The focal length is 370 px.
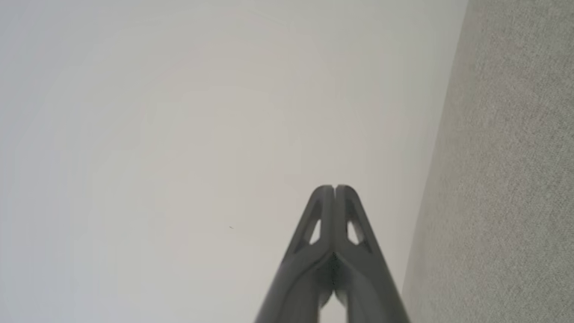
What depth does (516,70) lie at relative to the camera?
218 millimetres

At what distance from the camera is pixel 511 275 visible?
229 mm

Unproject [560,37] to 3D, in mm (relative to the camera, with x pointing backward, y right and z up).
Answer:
(-172, 144, 65)

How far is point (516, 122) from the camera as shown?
21.8 centimetres

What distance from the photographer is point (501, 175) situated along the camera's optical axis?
0.238 metres

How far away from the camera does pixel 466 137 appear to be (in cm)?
31.0

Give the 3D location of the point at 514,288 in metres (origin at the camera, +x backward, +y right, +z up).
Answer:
(-0.226, 0.146, -0.083)

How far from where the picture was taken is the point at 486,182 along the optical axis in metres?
0.263

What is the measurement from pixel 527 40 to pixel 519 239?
0.410ft

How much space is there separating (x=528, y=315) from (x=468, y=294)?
3.61 inches

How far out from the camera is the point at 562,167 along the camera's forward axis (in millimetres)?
173

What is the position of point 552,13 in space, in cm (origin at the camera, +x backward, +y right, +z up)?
(-17.8, 14.5, 8.1)

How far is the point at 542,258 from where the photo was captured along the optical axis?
193mm

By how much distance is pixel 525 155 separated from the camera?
20.8 cm
